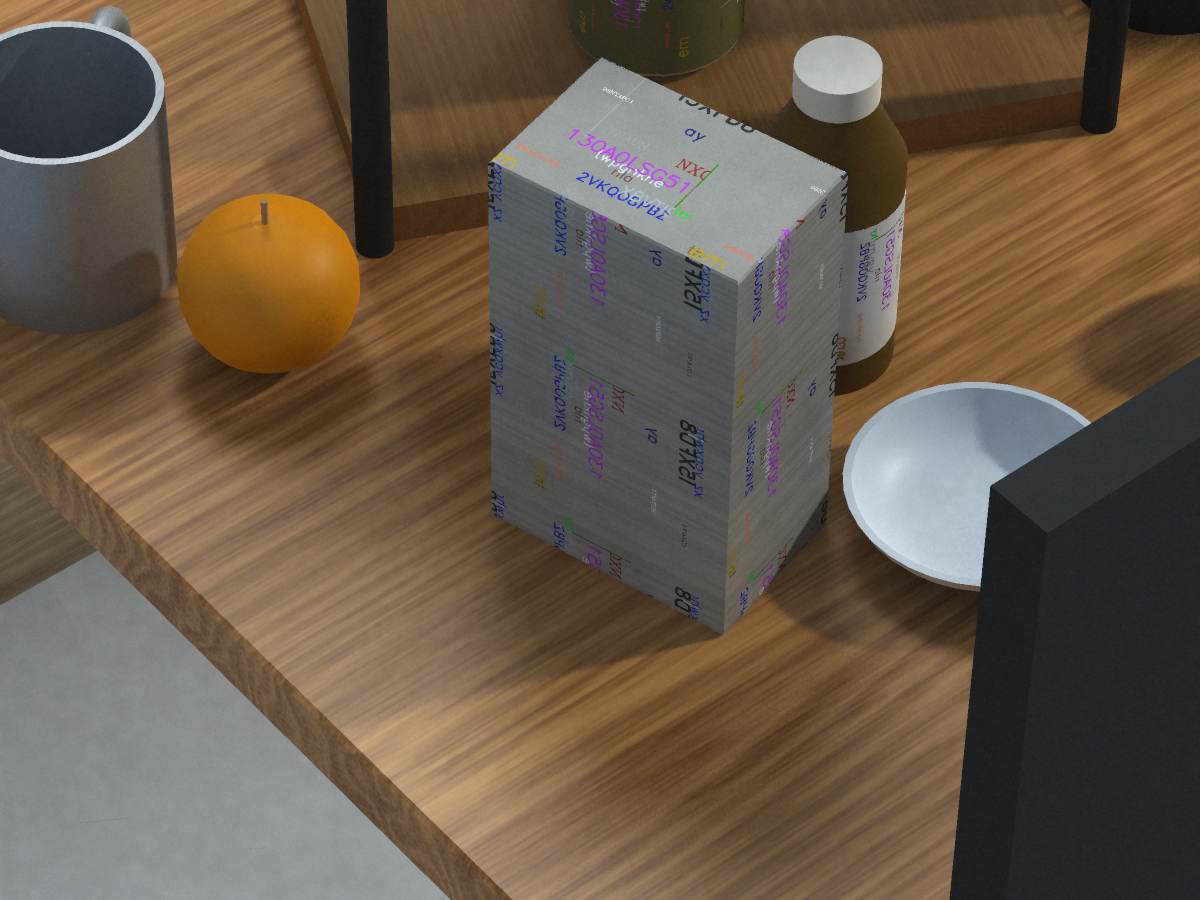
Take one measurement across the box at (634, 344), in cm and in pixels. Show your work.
Physical size ≈ 11.5 cm
Opposite edges: (490, 335), (836, 357)
Apparent size = √((836 - 490)² + (357 - 335)²) = 347 px
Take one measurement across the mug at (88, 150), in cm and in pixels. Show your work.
Physical size ≈ 11.0 cm
Opposite edges: (88, 22), (88, 332)
Apparent size = 332 - 22 = 310 px
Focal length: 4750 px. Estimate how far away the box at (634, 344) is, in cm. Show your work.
Distance = focal length · physical size / apparent size = 4750 · 11.5 / 347 = 157.4 cm
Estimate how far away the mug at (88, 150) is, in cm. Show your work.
Distance = focal length · physical size / apparent size = 4750 · 11.0 / 310 = 168.5 cm
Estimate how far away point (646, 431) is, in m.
1.56
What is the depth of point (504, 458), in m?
1.61
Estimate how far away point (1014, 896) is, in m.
1.24
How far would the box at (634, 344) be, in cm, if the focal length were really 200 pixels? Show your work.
Distance = focal length · physical size / apparent size = 200 · 11.5 / 347 = 6.6 cm
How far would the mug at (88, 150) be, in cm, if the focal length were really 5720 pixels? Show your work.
Distance = focal length · physical size / apparent size = 5720 · 11.0 / 310 = 203.0 cm
